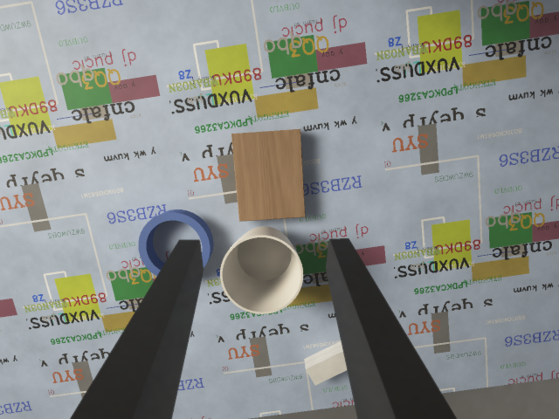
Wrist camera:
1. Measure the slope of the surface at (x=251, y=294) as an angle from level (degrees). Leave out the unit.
84
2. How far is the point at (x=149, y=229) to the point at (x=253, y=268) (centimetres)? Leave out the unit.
15.2
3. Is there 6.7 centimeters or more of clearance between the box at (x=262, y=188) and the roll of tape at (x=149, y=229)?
no
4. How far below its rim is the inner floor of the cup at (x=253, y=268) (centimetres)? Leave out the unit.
7.8
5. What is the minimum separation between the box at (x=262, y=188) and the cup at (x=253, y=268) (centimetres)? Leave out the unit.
1.1
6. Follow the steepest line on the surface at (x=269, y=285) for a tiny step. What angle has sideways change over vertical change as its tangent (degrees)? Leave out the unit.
8
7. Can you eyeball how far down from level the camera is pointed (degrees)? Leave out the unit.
80
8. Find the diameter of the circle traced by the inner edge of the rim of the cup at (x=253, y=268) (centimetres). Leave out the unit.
9.4
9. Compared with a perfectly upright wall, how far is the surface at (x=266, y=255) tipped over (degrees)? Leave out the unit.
90
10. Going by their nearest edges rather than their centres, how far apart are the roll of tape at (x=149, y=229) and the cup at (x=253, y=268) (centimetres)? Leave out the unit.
3.0
